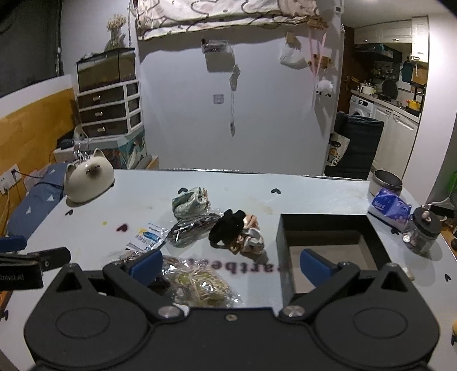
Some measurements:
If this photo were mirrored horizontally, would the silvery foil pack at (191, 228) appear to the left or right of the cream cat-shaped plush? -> left
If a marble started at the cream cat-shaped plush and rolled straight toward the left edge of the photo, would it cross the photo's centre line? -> no
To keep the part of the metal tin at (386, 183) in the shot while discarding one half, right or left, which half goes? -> left
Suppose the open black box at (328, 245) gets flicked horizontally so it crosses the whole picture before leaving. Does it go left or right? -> left
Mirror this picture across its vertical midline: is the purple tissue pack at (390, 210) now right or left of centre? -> left
